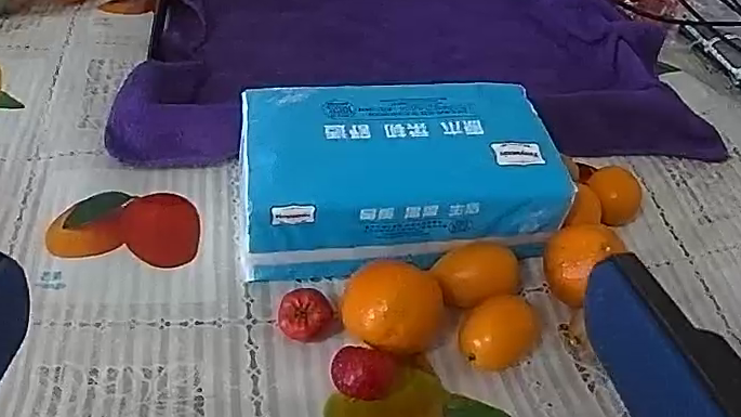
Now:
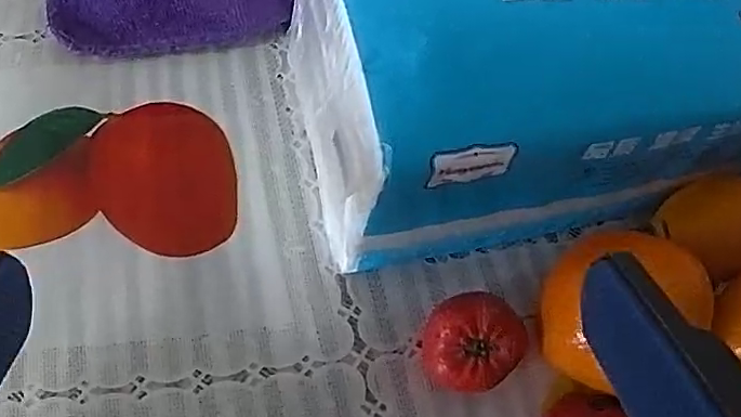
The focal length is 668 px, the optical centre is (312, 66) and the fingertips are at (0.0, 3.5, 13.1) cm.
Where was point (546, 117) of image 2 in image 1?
[333, 193]
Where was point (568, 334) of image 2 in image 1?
[363, 316]
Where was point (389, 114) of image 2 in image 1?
[254, 188]
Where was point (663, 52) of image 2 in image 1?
[421, 165]
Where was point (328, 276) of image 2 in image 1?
[240, 282]
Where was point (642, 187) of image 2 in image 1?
[423, 244]
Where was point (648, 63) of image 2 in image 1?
[407, 170]
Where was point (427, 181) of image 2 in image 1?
[271, 222]
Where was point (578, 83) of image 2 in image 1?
[357, 179]
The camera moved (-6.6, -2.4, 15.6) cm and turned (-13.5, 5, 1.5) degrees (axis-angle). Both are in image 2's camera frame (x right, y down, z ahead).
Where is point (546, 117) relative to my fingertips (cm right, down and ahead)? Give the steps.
Same point in image 1: (333, 193)
Lens distortion: small
Without the rotation = (333, 193) rotated by (13.5, -5, -1.5) degrees = (276, 34)
Shift in x = 276 - 546 = -270 px
Pixels from centre = 276 - 312 = -36 px
Depth = (focal length * move right - pixels from centre * move ahead) / shift = (668 * (-6.6) - (-36) * 15.6) / (-270) = (-4408.8 - (-561.6)) / (-270) = -3847.2 / (-270) = 14.2 cm
Right of the camera ~ 5.3 cm
Down from the camera ~ 1.1 cm
From the fingertips = (right, down, depth) - fingertips = (5.3, 1.1, 14.2) - (0.0, 3.5, 13.1) = (5.3, -2.4, 1.1) cm
Is that point where the fingertips would close? no
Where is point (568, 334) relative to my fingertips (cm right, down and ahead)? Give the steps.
Same point in image 1: (363, 316)
Lens distortion: too large to triangulate
Estimated depth ~ 13.4 cm
Right of the camera ~ 5.8 cm
Down from the camera ~ 6.0 cm
From the fingertips = (right, down, depth) - fingertips = (5.8, 6.0, 13.4) - (0.0, 3.5, 13.1) = (5.8, 2.5, 0.3) cm
Is that point where the fingertips would close? no
